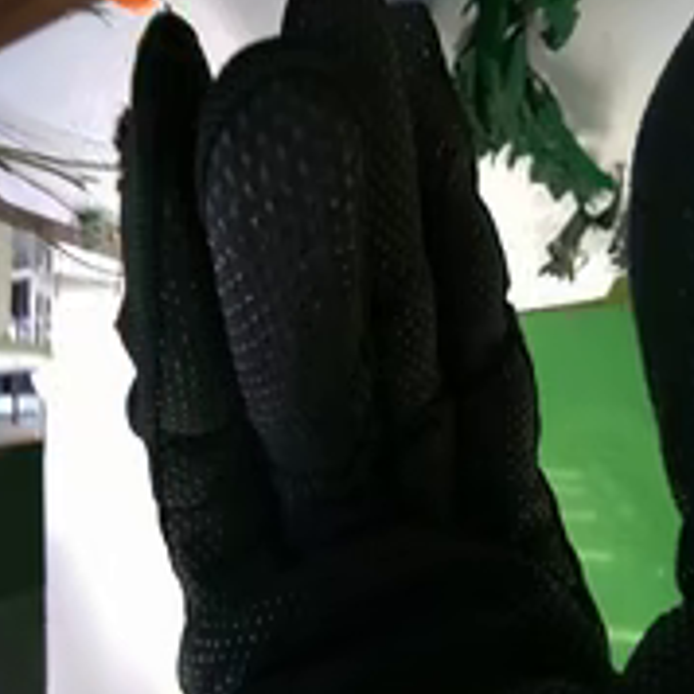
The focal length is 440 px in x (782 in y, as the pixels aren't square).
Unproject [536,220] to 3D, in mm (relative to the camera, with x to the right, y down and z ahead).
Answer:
(110, -42, 247)

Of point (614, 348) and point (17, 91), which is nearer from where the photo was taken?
point (17, 91)

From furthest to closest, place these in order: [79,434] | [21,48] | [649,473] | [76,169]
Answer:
1. [79,434]
2. [649,473]
3. [76,169]
4. [21,48]

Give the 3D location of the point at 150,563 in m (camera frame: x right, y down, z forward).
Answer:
(-1.307, 0.809, 3.091)

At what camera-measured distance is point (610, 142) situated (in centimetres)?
18.4

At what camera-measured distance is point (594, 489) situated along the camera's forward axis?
3.858ft

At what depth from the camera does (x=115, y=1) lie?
120 millimetres

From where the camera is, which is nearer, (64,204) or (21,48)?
(21,48)

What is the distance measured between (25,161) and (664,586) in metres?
1.381

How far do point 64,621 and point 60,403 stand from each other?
2.807 feet

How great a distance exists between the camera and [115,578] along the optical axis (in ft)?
10.371

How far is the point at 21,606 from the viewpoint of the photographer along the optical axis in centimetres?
83.9

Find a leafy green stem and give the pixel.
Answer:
(524, 91)

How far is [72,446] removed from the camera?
331.2cm

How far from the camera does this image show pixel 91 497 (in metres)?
3.244

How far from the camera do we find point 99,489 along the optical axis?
3229mm

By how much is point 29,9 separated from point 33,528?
0.912 m

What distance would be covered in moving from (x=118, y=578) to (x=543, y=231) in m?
3.457
